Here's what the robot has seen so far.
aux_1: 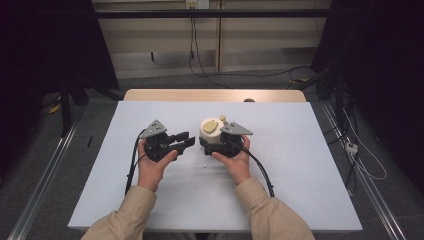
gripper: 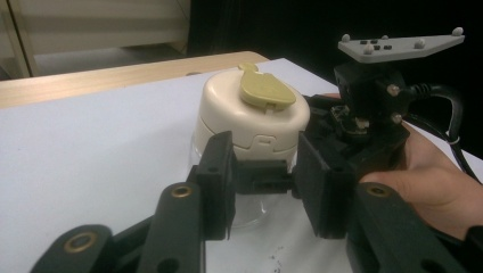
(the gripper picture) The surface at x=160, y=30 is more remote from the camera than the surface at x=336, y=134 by 1392 millimetres.
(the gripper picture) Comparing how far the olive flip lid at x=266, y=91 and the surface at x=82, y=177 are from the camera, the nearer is the olive flip lid at x=266, y=91.
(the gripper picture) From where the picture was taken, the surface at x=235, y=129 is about 151 millimetres away.
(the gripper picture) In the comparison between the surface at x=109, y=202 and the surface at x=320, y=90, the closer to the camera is the surface at x=109, y=202.
